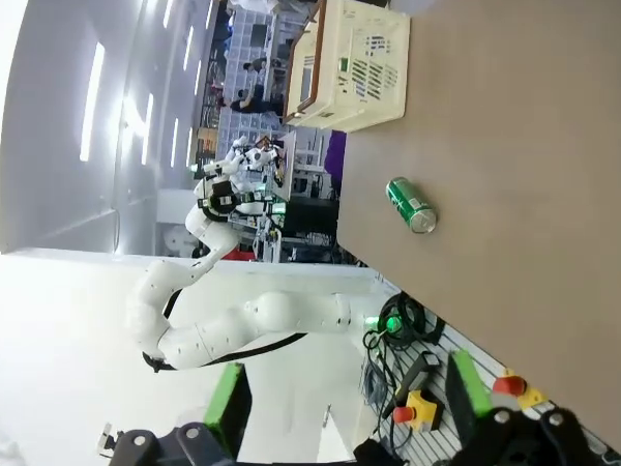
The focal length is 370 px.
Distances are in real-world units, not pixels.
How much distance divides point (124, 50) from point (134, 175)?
1.57 m

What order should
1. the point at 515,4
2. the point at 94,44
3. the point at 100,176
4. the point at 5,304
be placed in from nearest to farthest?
1. the point at 515,4
2. the point at 5,304
3. the point at 94,44
4. the point at 100,176

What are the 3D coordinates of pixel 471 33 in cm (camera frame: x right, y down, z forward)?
(26.7, -33.6, 52.6)

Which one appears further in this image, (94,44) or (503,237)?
(94,44)

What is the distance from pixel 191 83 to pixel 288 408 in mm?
5375

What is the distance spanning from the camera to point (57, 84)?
6.522ft

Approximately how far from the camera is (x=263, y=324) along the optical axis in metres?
0.91

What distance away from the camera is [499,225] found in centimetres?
47.3

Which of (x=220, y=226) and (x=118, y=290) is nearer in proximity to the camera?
(x=220, y=226)

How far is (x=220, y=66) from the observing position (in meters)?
5.76

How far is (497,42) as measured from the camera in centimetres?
46.7

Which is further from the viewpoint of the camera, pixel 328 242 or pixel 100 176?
pixel 328 242

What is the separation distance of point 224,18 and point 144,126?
2834 millimetres

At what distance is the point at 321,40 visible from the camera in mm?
701

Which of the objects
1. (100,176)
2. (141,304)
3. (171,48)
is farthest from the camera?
(171,48)

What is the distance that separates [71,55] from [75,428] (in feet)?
8.08

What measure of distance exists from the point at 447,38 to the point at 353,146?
0.50 metres

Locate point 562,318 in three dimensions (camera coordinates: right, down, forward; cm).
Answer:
(28.4, 9.5, 34.8)

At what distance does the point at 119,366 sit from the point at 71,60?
6.950ft

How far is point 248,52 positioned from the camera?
18.792ft

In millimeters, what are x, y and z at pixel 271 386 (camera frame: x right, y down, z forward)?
(-226, 879, 2018)

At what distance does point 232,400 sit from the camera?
0.12m

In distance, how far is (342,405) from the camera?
2173 mm
